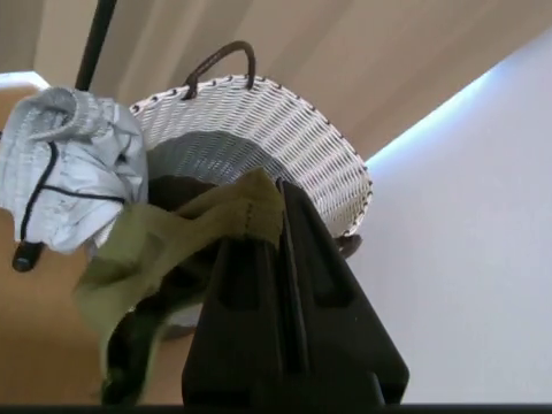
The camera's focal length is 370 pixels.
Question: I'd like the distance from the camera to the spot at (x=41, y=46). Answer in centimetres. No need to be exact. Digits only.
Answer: 81

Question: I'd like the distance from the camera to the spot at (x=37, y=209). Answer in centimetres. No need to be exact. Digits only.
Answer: 40

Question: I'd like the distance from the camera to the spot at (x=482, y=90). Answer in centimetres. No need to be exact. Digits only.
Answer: 79

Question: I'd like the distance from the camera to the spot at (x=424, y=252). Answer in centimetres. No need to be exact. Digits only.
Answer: 81

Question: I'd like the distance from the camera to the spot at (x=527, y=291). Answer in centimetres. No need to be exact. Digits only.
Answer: 66

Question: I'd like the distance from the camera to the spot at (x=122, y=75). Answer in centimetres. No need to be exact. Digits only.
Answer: 91

